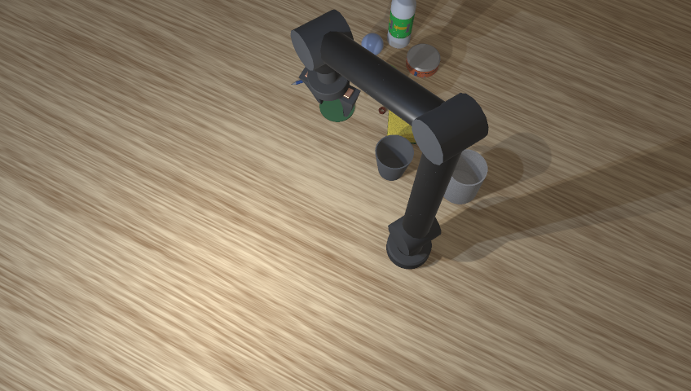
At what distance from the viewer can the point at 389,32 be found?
1602 millimetres

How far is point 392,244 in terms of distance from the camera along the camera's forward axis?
1.381m

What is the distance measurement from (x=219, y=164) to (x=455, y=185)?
1.818 feet

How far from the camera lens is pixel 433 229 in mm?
1275

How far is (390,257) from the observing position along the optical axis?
1387mm

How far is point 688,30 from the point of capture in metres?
1.671

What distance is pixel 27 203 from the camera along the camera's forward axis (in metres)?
1.440

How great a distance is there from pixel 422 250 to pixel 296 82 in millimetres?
535

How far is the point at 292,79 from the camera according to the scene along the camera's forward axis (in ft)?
5.203

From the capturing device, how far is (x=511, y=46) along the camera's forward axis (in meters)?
1.639

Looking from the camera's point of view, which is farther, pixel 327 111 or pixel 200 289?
pixel 327 111

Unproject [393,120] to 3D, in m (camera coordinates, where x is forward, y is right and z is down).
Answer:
(1.507, 0.116, -0.181)

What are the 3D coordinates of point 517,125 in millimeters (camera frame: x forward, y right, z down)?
(1546, 424, -173)

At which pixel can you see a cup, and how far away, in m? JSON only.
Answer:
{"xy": [393, 156], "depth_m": 1.494}

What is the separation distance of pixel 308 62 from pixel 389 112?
0.480 m

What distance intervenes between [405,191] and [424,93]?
0.565 meters

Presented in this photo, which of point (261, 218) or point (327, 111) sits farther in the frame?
point (327, 111)

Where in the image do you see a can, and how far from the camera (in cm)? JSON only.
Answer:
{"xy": [423, 60], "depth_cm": 157.4}

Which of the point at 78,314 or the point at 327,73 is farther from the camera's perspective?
the point at 78,314
